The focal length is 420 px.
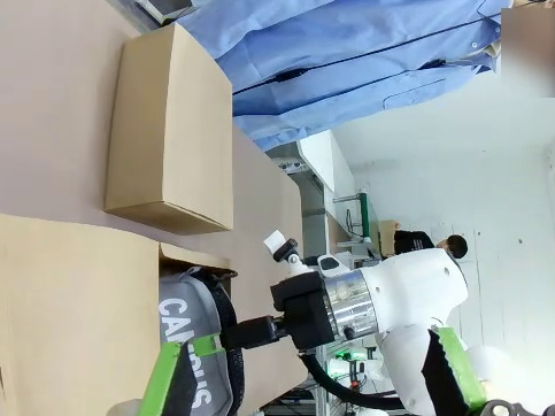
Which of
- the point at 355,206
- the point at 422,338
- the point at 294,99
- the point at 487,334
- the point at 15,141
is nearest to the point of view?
the point at 15,141

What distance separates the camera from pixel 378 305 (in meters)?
0.471

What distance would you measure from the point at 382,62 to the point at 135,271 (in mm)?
663

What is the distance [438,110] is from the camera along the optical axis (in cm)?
327.1

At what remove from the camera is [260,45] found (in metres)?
0.792

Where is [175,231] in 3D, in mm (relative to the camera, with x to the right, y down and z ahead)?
(-149, 33, 595)

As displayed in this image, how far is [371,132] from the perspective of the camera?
3.659 metres

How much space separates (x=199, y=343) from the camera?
503 millimetres

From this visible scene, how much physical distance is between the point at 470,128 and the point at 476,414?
3811mm

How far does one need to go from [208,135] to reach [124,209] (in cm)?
15.5

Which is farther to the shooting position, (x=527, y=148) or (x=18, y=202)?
(x=527, y=148)

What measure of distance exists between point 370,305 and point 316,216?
5.496 feet

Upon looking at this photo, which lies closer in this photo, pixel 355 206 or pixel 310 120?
pixel 310 120

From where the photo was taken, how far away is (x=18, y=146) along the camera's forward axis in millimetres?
346

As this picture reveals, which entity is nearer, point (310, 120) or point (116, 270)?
point (116, 270)

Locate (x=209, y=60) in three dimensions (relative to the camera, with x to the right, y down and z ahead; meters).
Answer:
(-0.097, -0.213, 0.569)

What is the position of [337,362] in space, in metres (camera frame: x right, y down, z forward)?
(0.327, 0.846, 2.164)

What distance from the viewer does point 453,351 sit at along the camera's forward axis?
0.367 feet

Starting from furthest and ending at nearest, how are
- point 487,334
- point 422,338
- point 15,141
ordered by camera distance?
point 487,334 → point 422,338 → point 15,141

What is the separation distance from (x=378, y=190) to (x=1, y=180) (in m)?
3.943

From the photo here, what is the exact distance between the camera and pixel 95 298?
32.3 cm

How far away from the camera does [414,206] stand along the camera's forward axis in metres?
3.909

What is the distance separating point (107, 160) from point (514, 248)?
3.905 metres
